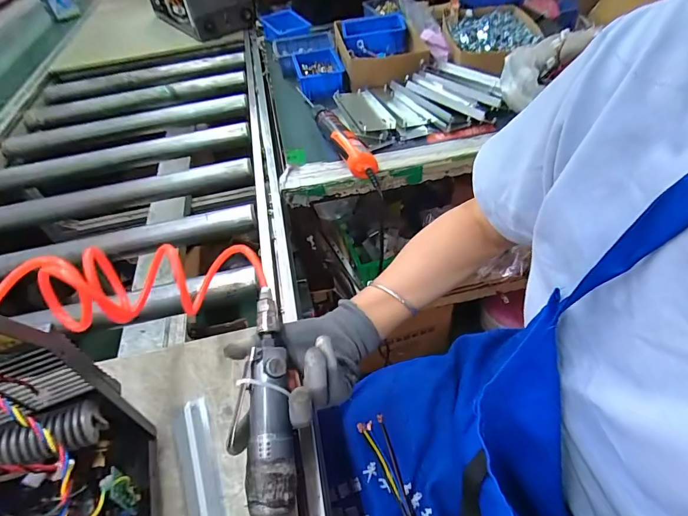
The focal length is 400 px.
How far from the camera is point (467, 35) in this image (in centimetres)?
88.3

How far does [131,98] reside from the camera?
1.120m

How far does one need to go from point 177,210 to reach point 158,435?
822 millimetres

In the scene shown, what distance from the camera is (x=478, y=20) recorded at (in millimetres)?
925

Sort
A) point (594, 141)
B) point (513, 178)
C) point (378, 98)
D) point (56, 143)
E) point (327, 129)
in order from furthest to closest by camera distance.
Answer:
point (56, 143) > point (378, 98) > point (327, 129) > point (513, 178) > point (594, 141)

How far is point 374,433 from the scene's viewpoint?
492 mm

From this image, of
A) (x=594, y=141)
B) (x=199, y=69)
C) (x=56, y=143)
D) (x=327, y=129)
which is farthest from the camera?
(x=199, y=69)

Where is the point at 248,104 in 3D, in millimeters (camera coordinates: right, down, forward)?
(-241, -389, 1013)

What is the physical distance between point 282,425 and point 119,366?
0.259m

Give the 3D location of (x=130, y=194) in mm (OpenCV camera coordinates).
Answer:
(-427, -128, 800)

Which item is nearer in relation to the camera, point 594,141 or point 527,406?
point 594,141

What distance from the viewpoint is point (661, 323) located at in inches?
7.36

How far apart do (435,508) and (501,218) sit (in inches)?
12.82

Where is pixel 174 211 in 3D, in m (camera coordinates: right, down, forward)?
(-0.480, -0.131, 1.129)

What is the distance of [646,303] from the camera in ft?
0.630

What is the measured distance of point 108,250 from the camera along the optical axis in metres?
0.684

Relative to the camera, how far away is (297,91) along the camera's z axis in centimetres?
89.0

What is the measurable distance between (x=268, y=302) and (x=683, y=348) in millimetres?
329

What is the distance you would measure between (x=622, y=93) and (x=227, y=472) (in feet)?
1.422

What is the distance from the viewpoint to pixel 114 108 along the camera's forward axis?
1137mm

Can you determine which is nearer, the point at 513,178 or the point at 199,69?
the point at 513,178

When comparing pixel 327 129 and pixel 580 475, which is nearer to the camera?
pixel 580 475

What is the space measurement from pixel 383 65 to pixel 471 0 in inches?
13.07
